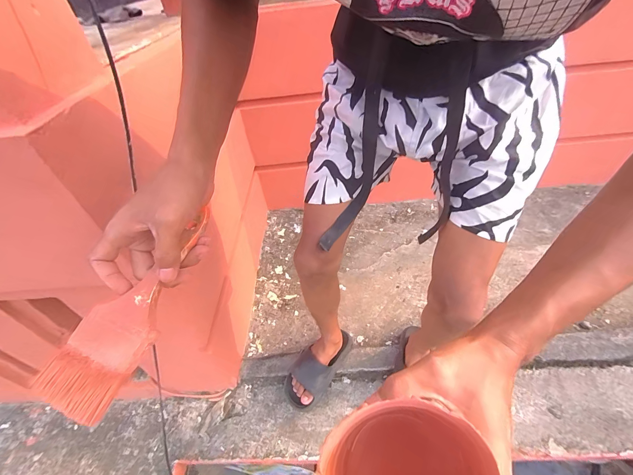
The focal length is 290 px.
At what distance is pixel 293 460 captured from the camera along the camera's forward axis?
763 mm

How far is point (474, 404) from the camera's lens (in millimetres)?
201

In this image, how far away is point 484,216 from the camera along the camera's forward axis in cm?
42.9

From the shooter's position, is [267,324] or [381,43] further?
[267,324]

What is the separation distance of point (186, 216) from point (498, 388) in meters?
0.286

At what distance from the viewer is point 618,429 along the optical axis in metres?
0.768

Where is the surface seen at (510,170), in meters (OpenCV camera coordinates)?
(0.278, -0.095, 0.414)

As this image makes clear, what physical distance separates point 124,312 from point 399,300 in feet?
3.161

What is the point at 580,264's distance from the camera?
223 mm

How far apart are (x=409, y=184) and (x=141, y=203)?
139.2 cm

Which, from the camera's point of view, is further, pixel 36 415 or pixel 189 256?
pixel 36 415

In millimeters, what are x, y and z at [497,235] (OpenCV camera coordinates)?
(269, -3, 429)

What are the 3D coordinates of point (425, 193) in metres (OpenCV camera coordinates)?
(0.548, -0.220, 1.454)

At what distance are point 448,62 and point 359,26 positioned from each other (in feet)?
0.513

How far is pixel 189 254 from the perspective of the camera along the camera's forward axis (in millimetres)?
291

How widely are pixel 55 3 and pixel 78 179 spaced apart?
0.794 ft

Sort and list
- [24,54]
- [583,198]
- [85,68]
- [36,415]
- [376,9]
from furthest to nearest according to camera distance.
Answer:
[583,198], [36,415], [85,68], [24,54], [376,9]

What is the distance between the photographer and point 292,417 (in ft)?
2.742

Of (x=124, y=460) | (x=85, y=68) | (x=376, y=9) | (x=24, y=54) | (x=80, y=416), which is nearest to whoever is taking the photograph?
(x=80, y=416)

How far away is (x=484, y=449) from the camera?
0.512 feet

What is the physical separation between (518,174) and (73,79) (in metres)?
0.640

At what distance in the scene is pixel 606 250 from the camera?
21.7 centimetres

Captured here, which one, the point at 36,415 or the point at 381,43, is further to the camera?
the point at 36,415
